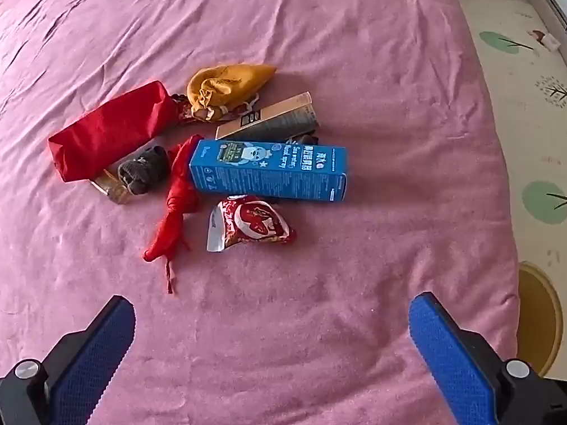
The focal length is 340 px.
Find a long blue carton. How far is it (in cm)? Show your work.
Location: (222, 166)
Endpoints: (189, 164), (345, 174)
Size in pixels = √((345 − 189)² + (174 − 164)²) = 156 px
True size ≈ 17.2 cm
Depth = focal length × true size / size in pixels = 340 × 17.2 / 156 = 37.5 cm
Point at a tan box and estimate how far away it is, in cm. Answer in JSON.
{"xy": [275, 123], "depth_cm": 41.2}
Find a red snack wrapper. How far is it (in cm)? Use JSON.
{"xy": [238, 220], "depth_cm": 36.7}
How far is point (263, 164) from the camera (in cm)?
37.2
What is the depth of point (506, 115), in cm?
100.9
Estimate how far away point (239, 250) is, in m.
0.408
